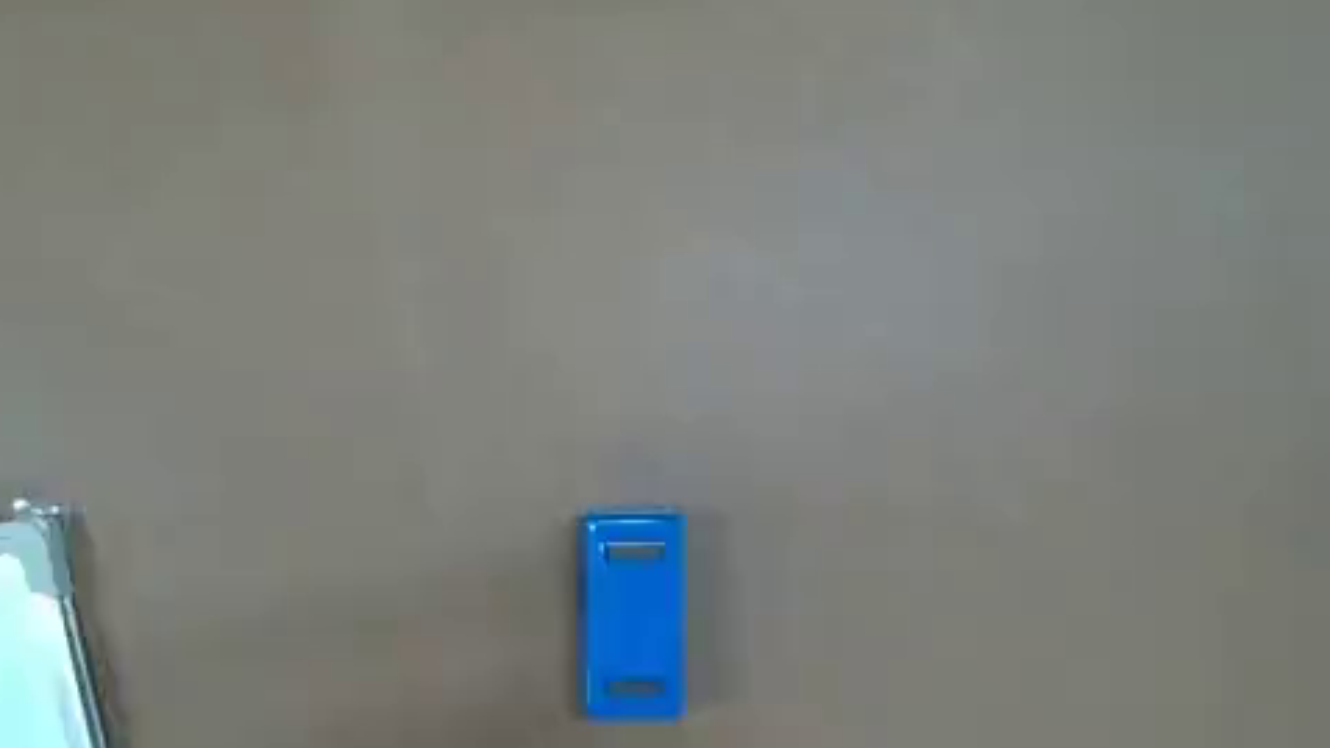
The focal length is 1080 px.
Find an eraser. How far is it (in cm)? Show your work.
Location: (627, 613)
Endpoints: (631, 513), (631, 721)
Size in the image = 721 - 513 = 208 px
Real size: about 11.0 cm
Distance from the camera = focal length * real size / size in the image = 1080 * 11.0 / 208 = 57.1 cm
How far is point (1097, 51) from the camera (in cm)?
55.9
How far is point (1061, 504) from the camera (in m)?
0.58
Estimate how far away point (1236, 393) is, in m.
0.58
